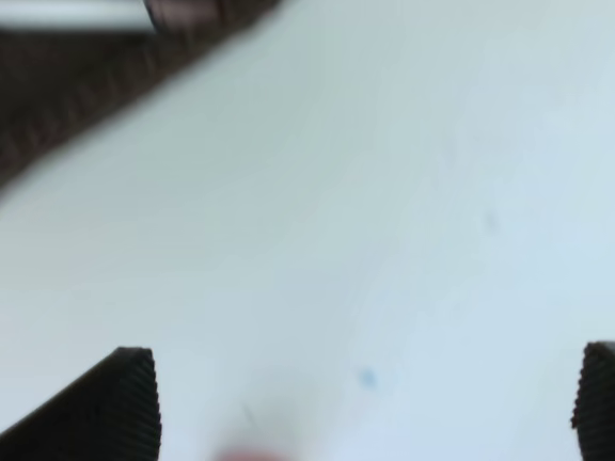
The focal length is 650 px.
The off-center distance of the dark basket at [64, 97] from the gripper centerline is sixteen centimetres left.
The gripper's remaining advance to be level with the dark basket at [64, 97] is twenty-six centimetres.
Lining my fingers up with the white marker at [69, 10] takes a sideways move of fifteen centimetres left.
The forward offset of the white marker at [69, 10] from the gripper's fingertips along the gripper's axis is twenty-seven centimetres.
